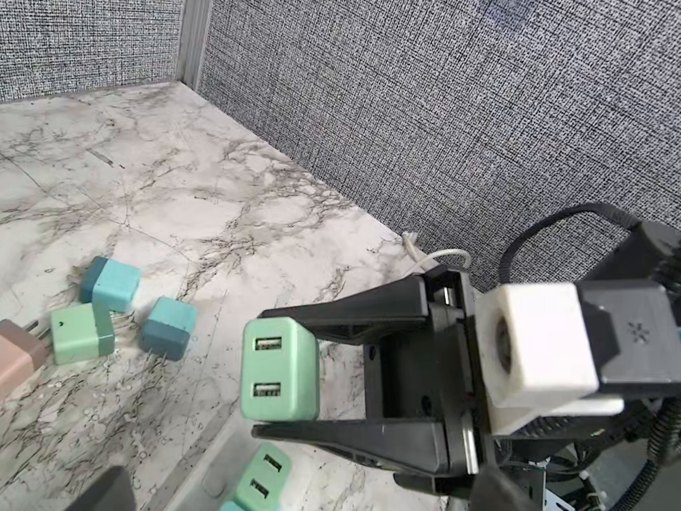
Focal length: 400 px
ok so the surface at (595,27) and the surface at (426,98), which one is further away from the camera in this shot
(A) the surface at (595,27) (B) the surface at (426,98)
B
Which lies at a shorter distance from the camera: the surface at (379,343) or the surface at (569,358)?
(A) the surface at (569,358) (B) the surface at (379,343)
A
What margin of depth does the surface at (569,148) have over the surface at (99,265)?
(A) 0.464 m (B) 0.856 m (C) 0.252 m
C
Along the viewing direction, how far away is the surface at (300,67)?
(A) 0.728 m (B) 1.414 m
A
